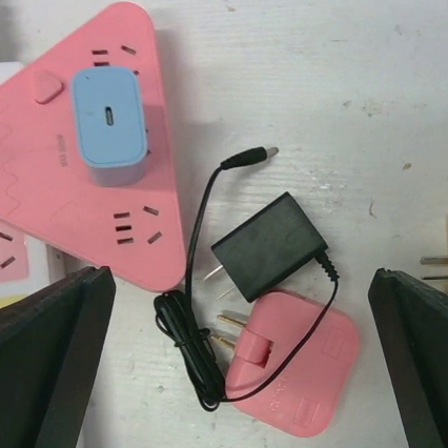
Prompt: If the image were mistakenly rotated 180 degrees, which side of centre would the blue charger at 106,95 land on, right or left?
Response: right

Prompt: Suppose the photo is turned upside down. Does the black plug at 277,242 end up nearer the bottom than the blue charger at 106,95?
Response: no

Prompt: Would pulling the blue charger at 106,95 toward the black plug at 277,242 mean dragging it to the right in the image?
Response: yes

